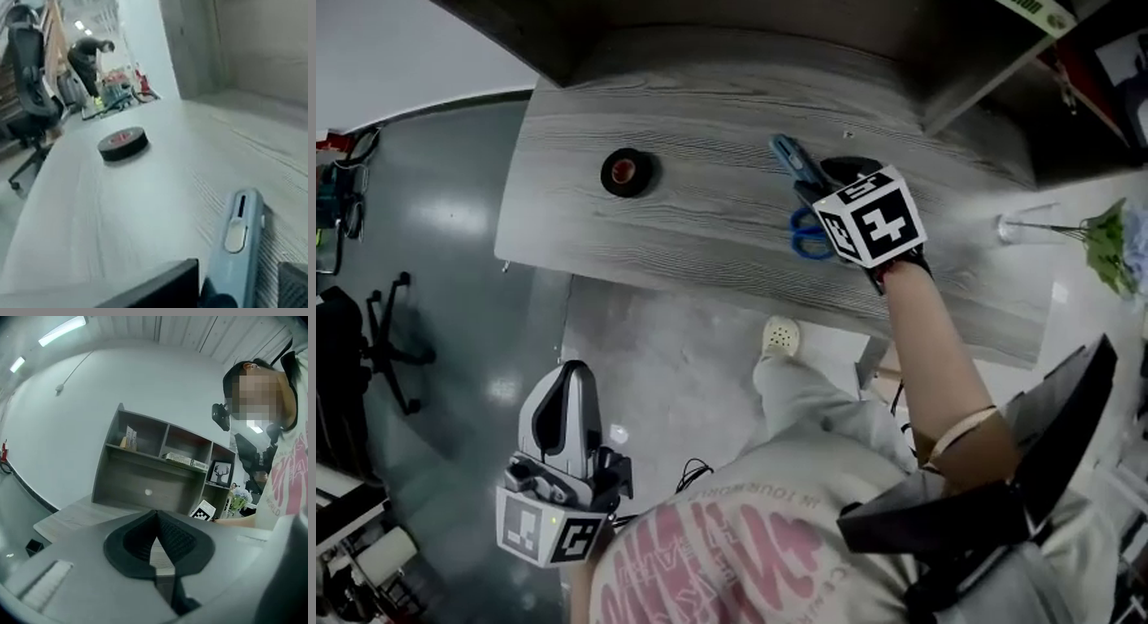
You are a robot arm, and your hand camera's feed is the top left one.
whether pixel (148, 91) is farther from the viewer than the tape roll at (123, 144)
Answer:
yes
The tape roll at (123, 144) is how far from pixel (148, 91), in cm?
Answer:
255.9
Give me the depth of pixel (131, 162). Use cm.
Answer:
28.4
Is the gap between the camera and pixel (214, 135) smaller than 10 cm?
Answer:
no
